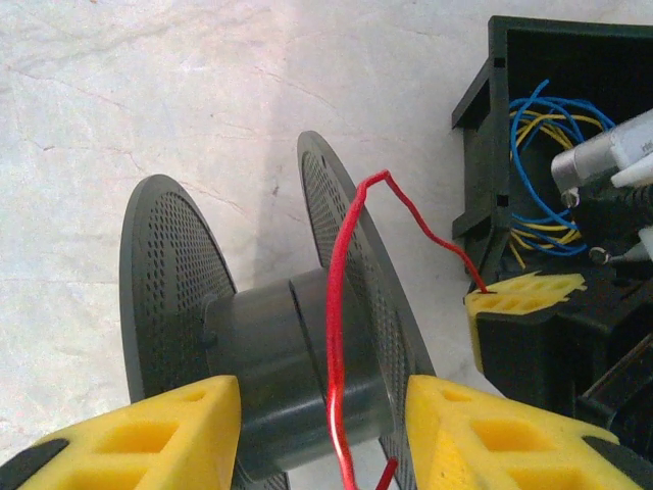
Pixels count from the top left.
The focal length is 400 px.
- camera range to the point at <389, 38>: 338 mm
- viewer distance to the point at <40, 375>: 278 mm
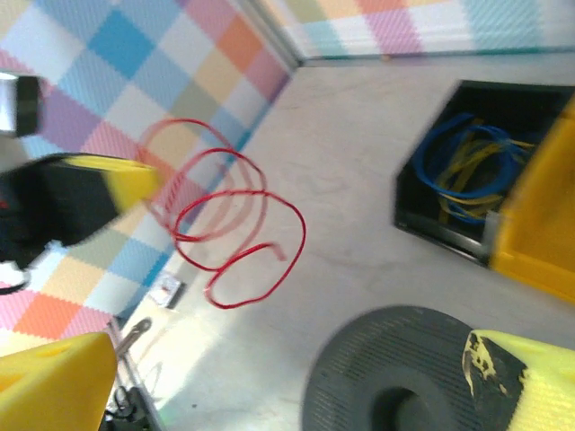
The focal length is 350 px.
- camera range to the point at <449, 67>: 532 mm
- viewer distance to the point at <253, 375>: 486 mm
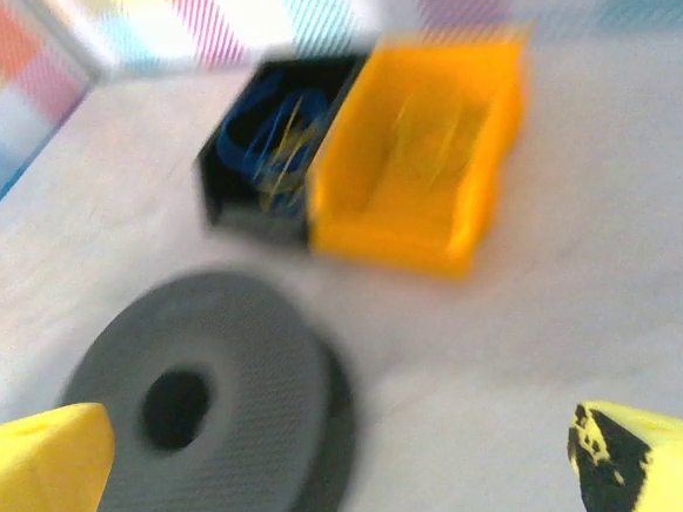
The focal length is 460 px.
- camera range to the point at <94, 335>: 436 mm
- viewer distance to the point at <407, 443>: 286 mm
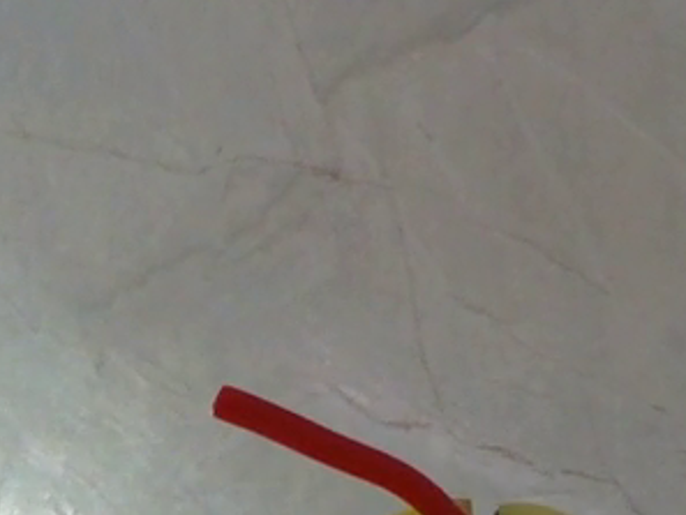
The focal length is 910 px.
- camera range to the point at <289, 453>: 210 mm
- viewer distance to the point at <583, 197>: 162 mm
